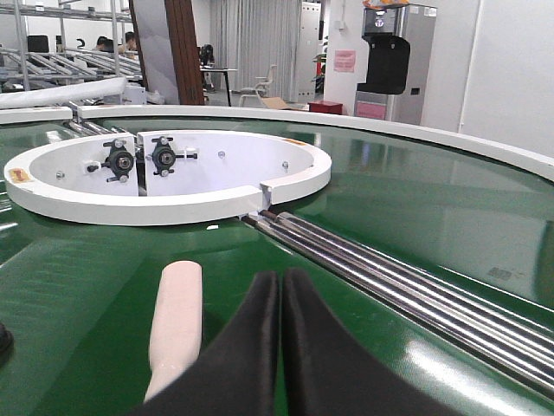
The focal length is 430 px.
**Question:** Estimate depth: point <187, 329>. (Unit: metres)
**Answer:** about 0.317 metres

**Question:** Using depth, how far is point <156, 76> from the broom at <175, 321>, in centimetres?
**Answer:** about 214.9 centimetres

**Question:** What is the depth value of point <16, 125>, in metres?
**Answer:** about 1.351 metres

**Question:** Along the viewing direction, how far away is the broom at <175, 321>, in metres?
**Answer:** about 0.328 metres

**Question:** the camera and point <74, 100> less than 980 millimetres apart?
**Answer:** no

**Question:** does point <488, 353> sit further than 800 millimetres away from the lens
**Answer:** no

